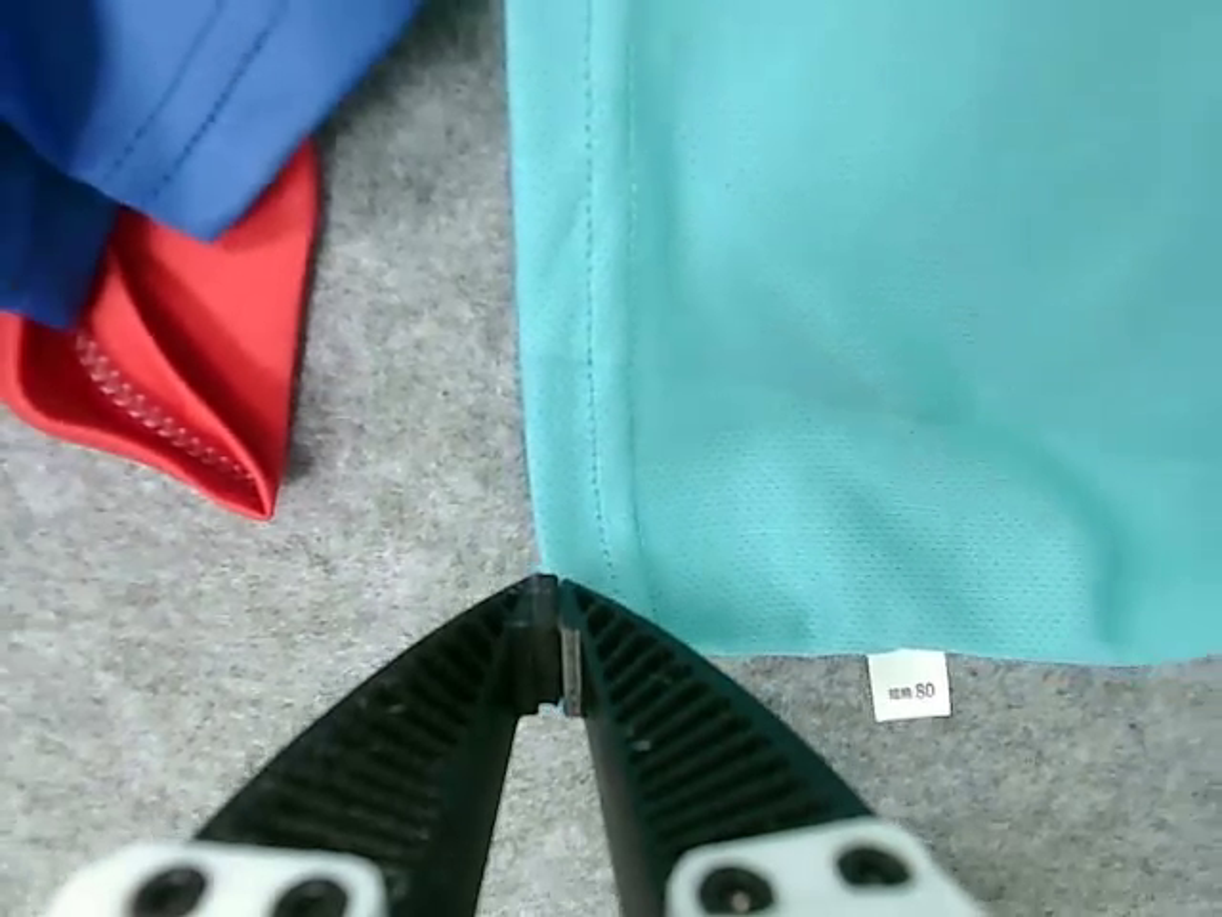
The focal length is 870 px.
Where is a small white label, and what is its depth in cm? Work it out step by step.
Location: (907, 681)
Opposite edges: (871, 688), (947, 681)
Size in the image = √((947 − 871)² + (688 − 681)²) = 76 px
Real size ≈ 1.6 cm
Depth = focal length × real size ÷ size in the image = 870 × 1.6 ÷ 76 = 18.3 cm
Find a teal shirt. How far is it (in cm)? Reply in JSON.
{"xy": [860, 325], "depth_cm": 15.0}
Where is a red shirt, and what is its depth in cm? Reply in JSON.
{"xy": [174, 365], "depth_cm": 14.3}
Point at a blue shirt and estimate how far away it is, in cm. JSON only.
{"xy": [155, 98], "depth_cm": 12.0}
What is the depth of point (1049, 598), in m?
0.156
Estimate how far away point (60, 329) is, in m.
0.139
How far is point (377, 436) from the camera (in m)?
0.162
